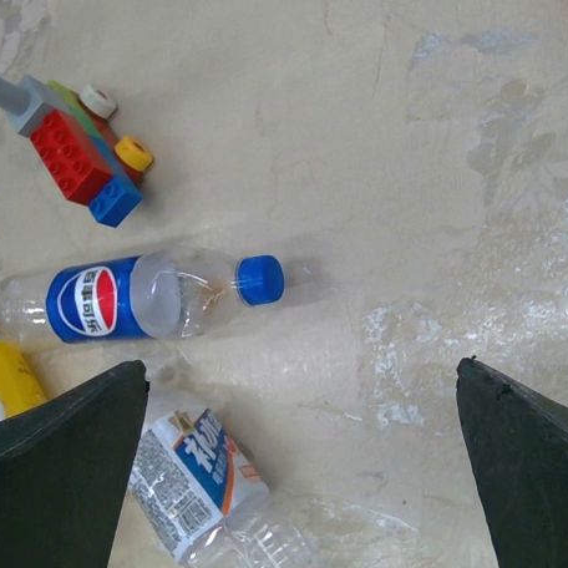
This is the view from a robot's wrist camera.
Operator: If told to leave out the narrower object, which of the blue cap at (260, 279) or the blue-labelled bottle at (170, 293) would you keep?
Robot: The blue-labelled bottle.
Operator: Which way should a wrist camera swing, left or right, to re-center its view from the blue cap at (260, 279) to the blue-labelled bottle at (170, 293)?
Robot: Left.
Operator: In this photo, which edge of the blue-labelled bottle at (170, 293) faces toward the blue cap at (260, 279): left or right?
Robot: Right.
